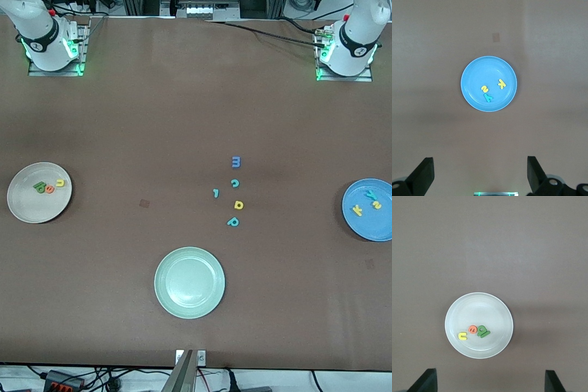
How far are the tips of the gripper jaws from the beige plate seen at (477, 308), in centimetres?

39.3 centimeters

